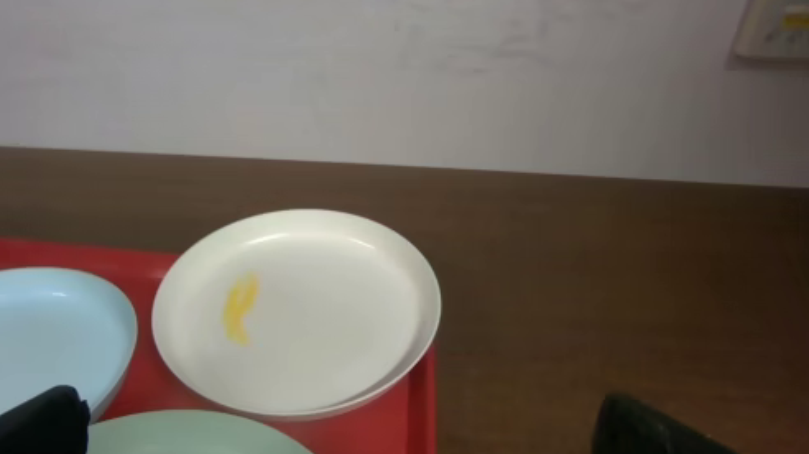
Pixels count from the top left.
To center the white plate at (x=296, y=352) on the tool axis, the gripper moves 1 in to the left and 6 in down.
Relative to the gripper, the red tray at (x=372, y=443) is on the right.
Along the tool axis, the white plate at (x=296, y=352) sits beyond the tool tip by 8 in.
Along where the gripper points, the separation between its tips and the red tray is 5 in.
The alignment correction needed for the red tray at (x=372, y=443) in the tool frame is 1 in to the right and 6 in down.
